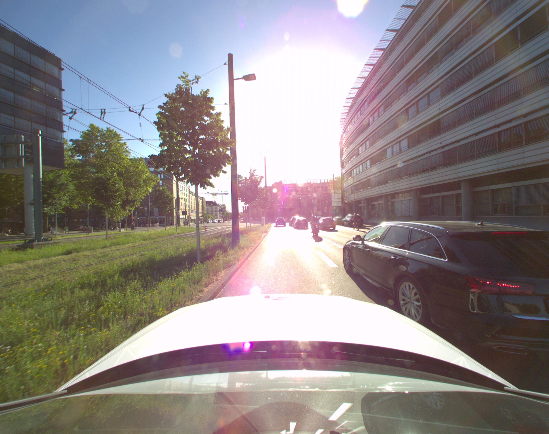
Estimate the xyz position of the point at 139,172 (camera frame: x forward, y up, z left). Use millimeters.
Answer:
(41376, 8602, 28018)

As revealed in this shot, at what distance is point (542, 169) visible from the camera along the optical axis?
13.7 meters

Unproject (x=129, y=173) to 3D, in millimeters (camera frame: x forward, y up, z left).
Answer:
(39073, 7863, 28262)

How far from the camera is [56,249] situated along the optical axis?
12.0 meters

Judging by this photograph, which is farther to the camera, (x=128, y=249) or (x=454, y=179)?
(x=454, y=179)

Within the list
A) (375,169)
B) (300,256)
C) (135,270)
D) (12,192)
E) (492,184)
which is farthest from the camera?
(12,192)

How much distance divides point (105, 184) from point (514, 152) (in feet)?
101

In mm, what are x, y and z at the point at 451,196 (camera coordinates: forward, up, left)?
(20529, 1869, -17321)

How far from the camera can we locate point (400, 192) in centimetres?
2770

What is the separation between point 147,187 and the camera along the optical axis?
45.7 metres

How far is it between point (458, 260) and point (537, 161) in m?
18.4

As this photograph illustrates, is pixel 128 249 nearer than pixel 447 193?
Yes

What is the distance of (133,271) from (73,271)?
310 centimetres

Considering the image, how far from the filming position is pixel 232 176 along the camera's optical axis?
399 inches

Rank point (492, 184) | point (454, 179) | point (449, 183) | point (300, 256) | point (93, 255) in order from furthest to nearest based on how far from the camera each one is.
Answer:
point (449, 183), point (454, 179), point (492, 184), point (93, 255), point (300, 256)

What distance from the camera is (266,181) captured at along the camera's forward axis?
39.6 m

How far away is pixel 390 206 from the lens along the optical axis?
30.1 m

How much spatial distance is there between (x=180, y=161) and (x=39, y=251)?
12695mm

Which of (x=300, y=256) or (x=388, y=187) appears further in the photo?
(x=388, y=187)

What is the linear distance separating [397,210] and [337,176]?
4189cm

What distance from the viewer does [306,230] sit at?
22.2 metres

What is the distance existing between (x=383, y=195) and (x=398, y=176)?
5.18 m

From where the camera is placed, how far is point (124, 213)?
4515 centimetres
